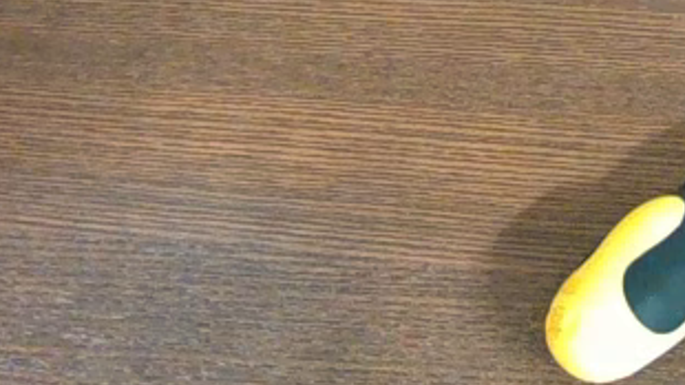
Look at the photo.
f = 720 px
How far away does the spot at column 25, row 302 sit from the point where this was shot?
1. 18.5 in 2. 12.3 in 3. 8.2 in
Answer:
3
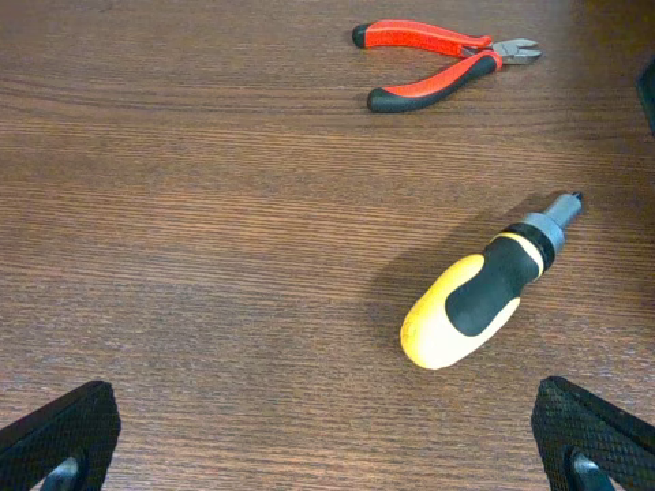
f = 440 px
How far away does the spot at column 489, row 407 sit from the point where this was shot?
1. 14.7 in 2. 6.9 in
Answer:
2
